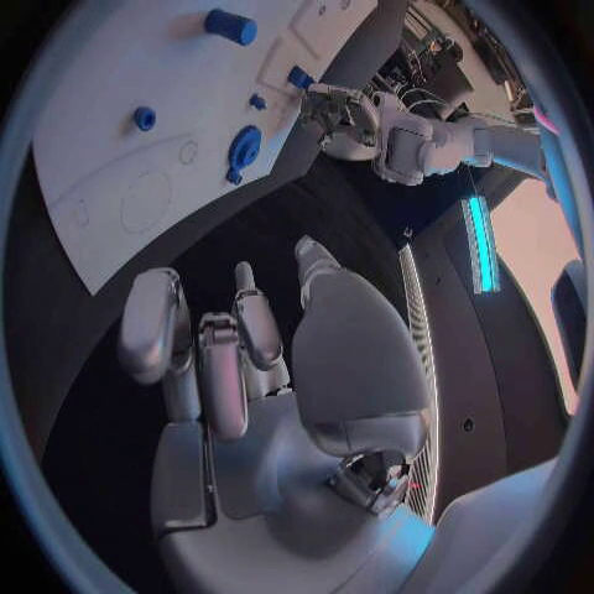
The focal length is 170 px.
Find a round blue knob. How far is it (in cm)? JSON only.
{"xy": [244, 147], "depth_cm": 19.6}
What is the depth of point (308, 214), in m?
1.21
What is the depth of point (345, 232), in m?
1.49
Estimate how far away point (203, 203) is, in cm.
22.6
